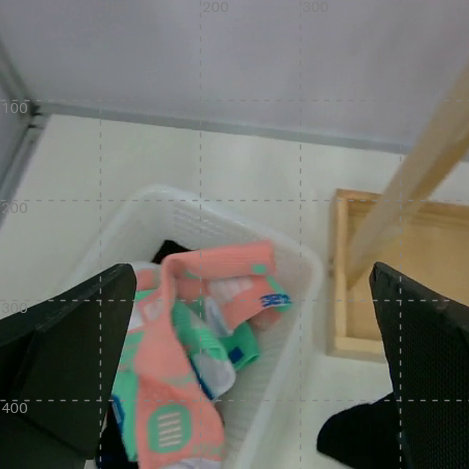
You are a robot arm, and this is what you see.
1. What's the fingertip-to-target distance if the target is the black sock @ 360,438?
18.3 centimeters
